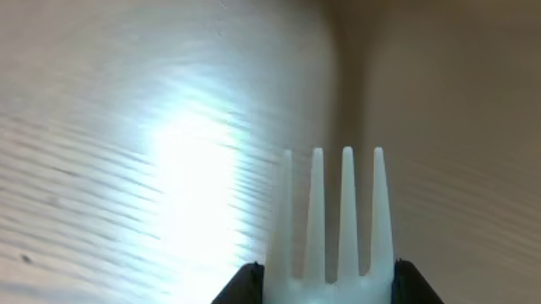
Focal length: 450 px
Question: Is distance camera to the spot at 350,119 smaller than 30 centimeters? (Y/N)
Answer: Y

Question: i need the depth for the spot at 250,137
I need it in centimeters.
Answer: Around 19.1 centimeters

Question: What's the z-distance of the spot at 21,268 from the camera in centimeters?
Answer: Around 21.8 centimeters

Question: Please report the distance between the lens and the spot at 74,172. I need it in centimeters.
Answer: Around 19.7 centimeters

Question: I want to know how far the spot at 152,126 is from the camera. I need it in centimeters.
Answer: Around 18.8 centimeters

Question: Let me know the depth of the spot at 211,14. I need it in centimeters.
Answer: Around 17.0 centimeters

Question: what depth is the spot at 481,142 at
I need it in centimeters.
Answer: Around 19.4 centimeters

